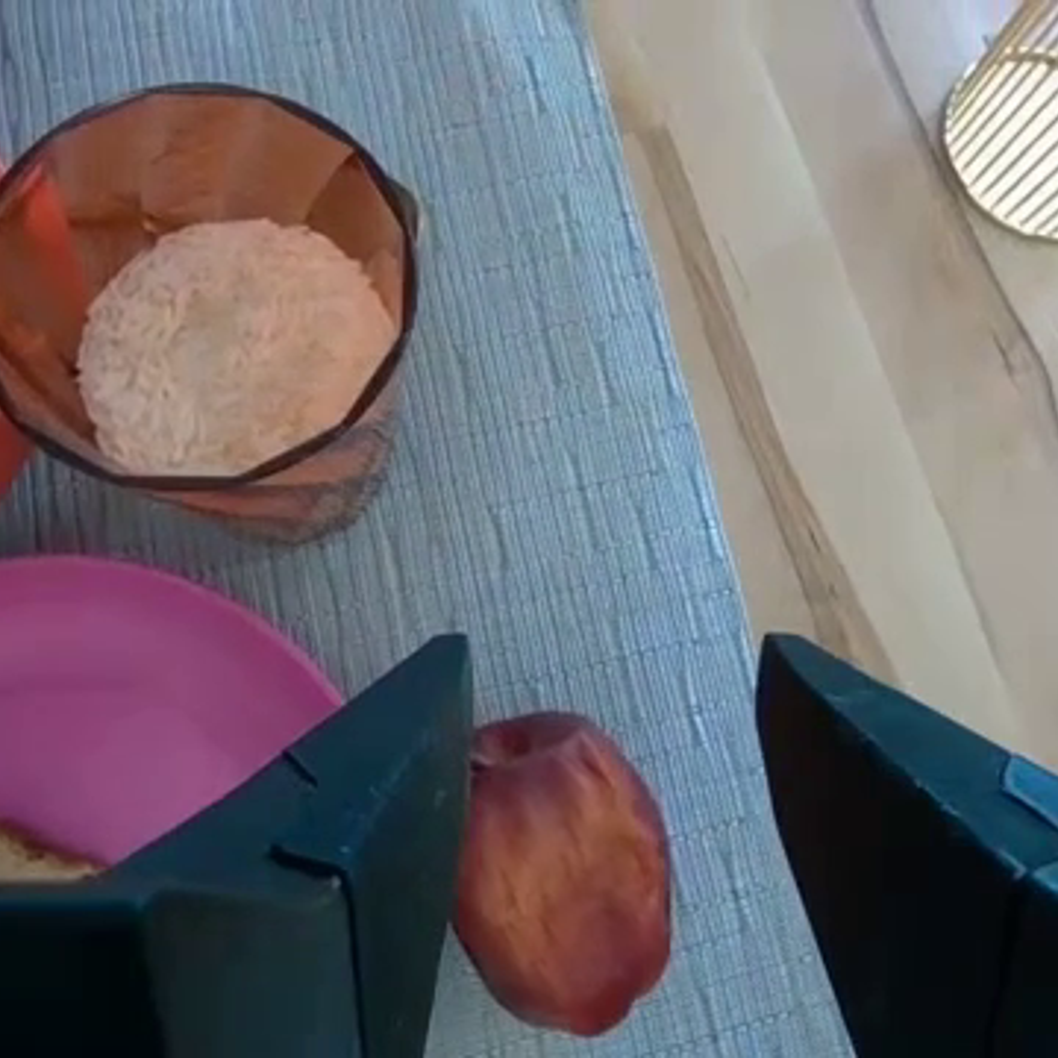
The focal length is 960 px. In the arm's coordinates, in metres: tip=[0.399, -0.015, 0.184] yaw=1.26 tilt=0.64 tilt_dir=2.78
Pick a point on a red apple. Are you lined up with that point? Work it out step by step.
Red apple: at (562, 886)
Where the gripper would land if lowered straight down: (568, 761)
Offset right in the image ≈ -0.002 m
Offset up in the image ≈ -0.029 m
Image right, in the arm's axes = (cos(yaw), sin(yaw)) = (cos(1.26), sin(1.26)) = (0.306, 0.952)
Image up, in the arm's axes = (-sin(yaw), cos(yaw)) = (-0.952, 0.306)
Move = offset right * image right + offset up * image up = -0.002 * (0.306, 0.952) + (-0.029) * (-0.952, 0.306) = (0.027, -0.011) m
Target = tip + move = (0.399, -0.015) + (0.027, -0.011) = (0.426, -0.026) m
Distance to move = sqrt(0.027^2 + (-0.011)^2) = 0.029 m
Lined up (within 0.02 m)? 0.029 >= 0.02, so no
